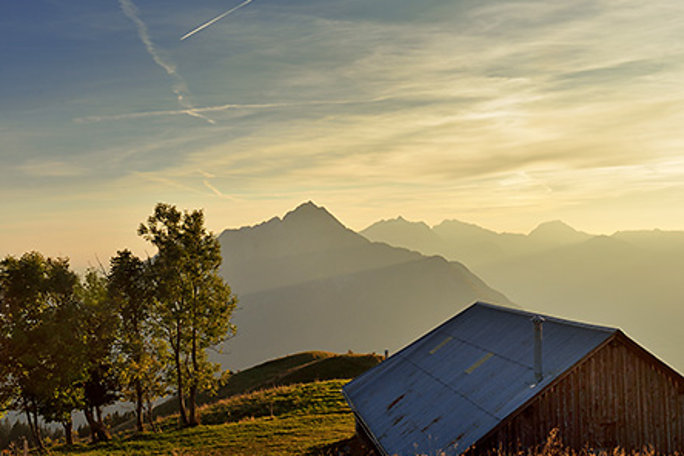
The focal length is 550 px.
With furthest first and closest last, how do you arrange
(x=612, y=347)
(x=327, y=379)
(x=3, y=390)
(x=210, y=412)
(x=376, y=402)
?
(x=327, y=379)
(x=210, y=412)
(x=3, y=390)
(x=376, y=402)
(x=612, y=347)

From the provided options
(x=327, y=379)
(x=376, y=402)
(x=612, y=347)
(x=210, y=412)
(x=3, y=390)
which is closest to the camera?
(x=612, y=347)

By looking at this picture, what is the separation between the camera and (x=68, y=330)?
139 feet

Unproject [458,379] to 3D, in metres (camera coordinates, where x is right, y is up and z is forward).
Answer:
(5.52, -7.21, 25.58)

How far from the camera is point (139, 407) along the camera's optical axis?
46.8 m

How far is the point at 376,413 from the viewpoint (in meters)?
27.8

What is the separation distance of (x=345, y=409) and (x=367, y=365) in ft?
89.2

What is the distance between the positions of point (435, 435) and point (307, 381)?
153ft

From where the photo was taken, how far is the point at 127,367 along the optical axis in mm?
44344

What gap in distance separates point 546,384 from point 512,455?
9.52 ft

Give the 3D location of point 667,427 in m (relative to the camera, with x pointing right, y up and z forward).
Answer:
(13.28, -8.16, 21.60)

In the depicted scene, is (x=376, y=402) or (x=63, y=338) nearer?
(x=376, y=402)

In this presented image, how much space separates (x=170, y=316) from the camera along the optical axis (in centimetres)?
4431

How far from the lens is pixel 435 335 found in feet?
114

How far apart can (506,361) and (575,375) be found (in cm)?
387

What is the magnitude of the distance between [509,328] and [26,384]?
35699 mm

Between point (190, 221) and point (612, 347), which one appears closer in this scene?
point (612, 347)

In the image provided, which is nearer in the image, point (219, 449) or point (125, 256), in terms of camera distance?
point (219, 449)

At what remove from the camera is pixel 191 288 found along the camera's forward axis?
146ft

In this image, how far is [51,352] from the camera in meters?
41.5

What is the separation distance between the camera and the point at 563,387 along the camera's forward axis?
2071 cm

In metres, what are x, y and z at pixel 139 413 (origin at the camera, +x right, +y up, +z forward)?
(-16.87, -15.64, 46.61)

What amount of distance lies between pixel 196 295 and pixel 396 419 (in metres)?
24.1
